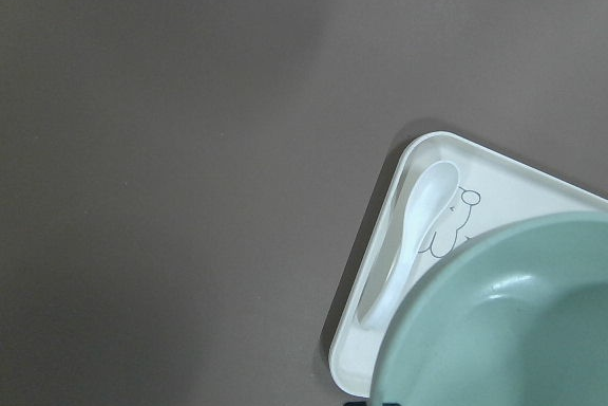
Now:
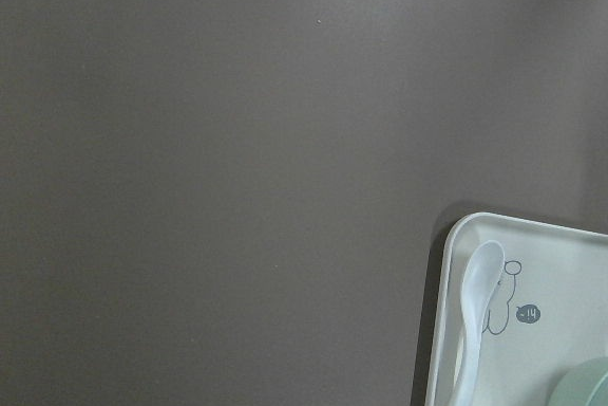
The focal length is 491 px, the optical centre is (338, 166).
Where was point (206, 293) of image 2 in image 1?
[145, 143]
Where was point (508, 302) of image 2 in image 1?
[457, 230]
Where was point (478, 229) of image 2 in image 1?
[441, 150]
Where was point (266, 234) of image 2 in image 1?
[215, 101]
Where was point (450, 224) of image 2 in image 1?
[411, 138]
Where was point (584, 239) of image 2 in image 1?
[557, 189]
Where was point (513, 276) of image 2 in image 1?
[469, 206]
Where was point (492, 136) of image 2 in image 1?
[480, 59]
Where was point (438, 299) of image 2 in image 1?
[381, 207]
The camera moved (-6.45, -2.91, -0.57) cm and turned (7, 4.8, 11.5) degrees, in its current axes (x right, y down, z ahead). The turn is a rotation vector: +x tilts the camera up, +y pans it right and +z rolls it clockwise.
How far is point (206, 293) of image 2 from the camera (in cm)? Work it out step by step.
In image 1: (145, 143)
Lens distortion: small
With the camera's turn undone = (145, 143) rotated by (-7, -4.8, -11.5) degrees = (100, 248)
Shift in x = 100 - 206 = -106 px
Pixels from centre = 100 - 338 = -238 px
Depth = (focal length × move right - pixels from centre × move ahead) / shift = (491 × (-6.45) - (-238) × (-0.57)) / (-106) = (-3166.95 - 135.66) / (-106) = -3302.61 / (-106) = 31.2 cm
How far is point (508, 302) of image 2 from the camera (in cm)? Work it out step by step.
In image 1: (457, 230)
Lens distortion: small
With the camera's turn undone = (457, 230) rotated by (-7, -4.8, -11.5) degrees = (433, 269)
Shift in x = 433 - 508 = -75 px
Pixels from centre = 433 - 338 = 95 px
Depth = (focal length × move right - pixels from centre × move ahead) / shift = (491 × (-6.45) - 95 × (-0.57)) / (-75) = (-3166.95 - (-54.15)) / (-75) = -3112.8 / (-75) = 41.5 cm
